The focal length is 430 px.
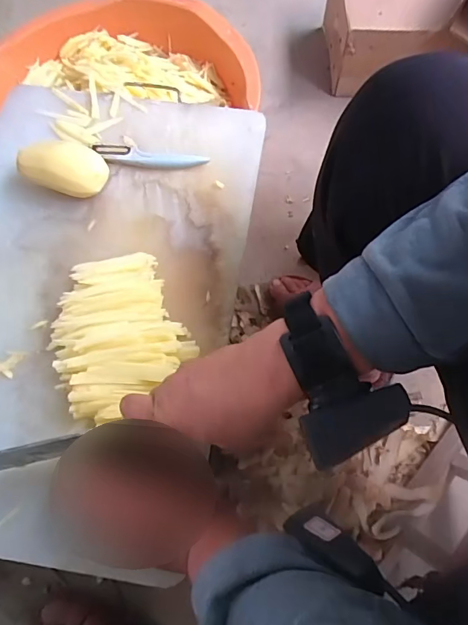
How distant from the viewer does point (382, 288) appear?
260mm

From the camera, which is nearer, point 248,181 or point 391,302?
point 391,302

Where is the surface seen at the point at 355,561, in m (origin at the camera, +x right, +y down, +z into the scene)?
(0.076, 0.155, 0.270)

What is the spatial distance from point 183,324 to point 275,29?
1.01 metres

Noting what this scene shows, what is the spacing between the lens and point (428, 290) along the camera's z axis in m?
0.25

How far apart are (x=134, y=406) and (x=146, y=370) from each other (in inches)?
3.58

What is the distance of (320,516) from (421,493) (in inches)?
14.41

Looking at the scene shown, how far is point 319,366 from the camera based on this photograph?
0.28m

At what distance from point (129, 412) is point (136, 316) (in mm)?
136

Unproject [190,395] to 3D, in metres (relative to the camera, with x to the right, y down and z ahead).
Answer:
(-0.030, 0.058, 0.301)

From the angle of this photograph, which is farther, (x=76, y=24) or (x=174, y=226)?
(x=76, y=24)

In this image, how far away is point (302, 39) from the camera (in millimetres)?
1122

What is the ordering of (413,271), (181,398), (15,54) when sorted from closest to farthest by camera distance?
(413,271), (181,398), (15,54)

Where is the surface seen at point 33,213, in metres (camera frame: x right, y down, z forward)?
(-0.238, -0.117, 0.513)

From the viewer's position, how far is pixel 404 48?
0.88 metres

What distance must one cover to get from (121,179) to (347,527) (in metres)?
0.55

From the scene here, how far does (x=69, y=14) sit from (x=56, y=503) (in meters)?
0.86

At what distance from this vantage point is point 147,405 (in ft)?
1.06

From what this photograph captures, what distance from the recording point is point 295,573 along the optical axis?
23.9cm

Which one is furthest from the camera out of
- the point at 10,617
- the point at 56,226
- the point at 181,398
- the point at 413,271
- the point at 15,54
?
the point at 15,54

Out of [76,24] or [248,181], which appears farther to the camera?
[76,24]

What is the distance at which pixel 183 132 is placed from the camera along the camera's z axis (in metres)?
0.56

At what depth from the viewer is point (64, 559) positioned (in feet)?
1.21
